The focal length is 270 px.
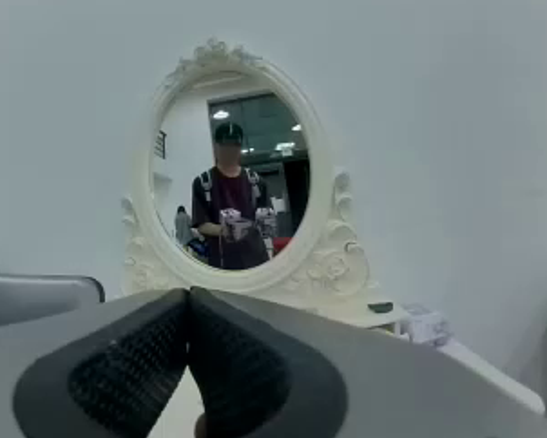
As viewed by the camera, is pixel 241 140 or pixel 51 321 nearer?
pixel 51 321

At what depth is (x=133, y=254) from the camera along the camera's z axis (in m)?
0.711

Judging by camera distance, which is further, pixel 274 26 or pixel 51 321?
pixel 274 26

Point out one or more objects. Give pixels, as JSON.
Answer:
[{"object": "mirror", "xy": [229, 194]}]

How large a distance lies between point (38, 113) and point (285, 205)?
0.922 metres

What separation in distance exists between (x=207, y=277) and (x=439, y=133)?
0.743 metres

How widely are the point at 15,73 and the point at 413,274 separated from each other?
5.105 ft

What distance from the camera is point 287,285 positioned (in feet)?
2.370

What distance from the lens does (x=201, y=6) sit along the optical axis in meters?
0.688

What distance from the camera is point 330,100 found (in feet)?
2.355

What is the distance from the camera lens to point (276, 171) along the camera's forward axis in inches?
30.26

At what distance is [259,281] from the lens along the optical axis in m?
0.708

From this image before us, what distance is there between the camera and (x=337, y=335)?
80 millimetres

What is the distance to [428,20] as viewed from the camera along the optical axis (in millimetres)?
733

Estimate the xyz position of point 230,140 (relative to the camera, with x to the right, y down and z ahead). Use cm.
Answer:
(-11.8, -22.8, 77.0)

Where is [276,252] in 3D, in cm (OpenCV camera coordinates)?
(0.8, 9.0, 76.4)

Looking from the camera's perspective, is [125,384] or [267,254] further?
[267,254]

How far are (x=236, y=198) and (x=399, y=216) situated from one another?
0.438 metres
